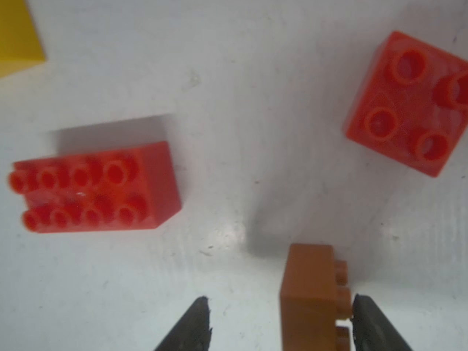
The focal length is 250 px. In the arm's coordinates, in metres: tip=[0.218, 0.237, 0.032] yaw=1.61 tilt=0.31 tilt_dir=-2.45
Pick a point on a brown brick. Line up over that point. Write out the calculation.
Brown brick: at (308, 311)
Spot straight below the gripper: (275, 305)
Error right in the picture ≈ 0.012 m
Error up in the picture ≈ 0.008 m (measured parallel to the ground, though from here the point appears below the landing spot)
Picture right, in the arm's axes = (cos(yaw), sin(yaw)) = (cos(1.61), sin(1.61)) = (-0.039, 0.999)
Picture up, in the arm's axes = (-sin(yaw), cos(yaw)) = (-0.999, -0.039)
Move = error right × picture right + error up × picture up = 0.012 × (-0.039, 0.999) + 0.008 × (-0.999, -0.039) = (-0.008, 0.012) m
New position = tip + move = (0.218, 0.237) + (-0.008, 0.012) = (0.210, 0.249) m
Distance to move = √((-0.008)² + 0.012²) = 0.014 m
Lined up already (within 0.02 m)? 0.014 < 0.02, so yes
